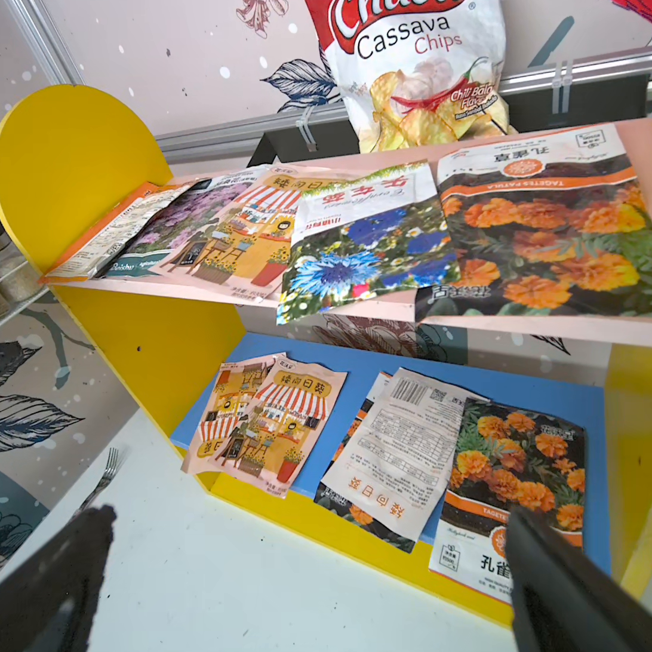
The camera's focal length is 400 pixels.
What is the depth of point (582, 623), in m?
0.07
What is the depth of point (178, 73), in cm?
61.9
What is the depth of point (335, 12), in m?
0.39
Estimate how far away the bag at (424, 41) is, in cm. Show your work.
Physical size: about 16.8 cm
Opposite edges: (323, 55), (504, 30)
Size in pixels = sqrt((504 - 323)^2 + (55 - 30)^2) = 183 px
Distance = focal length * physical size / size in pixels = 400 * 16.8 / 183 = 36.7 cm
